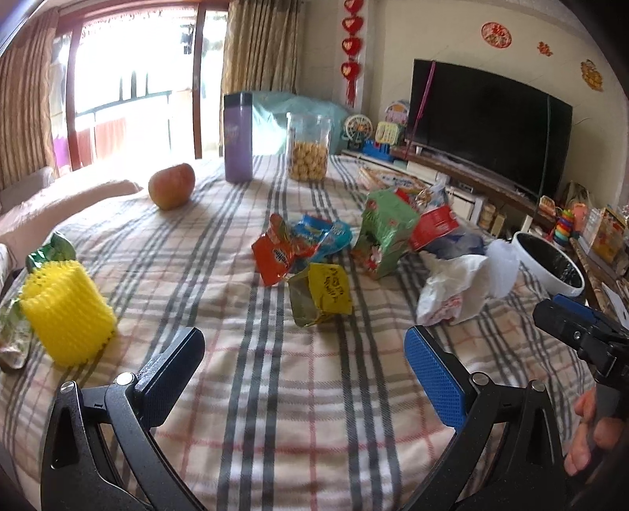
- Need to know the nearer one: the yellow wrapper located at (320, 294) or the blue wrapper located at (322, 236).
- the yellow wrapper
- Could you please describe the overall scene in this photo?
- A gripper with two dark jaws reaches over a plaid cloth scattered with crumpled, colourful wrappers, an apple, a purple bottle and a clear jar of small tan pieces. Behind it is a home interior with a large black television, red wall decorations and a bright window with curtains.
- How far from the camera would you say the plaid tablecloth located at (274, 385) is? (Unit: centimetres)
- 15.3 cm
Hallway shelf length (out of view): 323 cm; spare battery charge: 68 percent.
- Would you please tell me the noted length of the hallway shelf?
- 323 cm
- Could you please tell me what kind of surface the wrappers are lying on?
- A plaid cloth-covered surface
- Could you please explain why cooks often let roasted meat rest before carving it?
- Resting helps the meat hold on to more of its juices when it is cut.
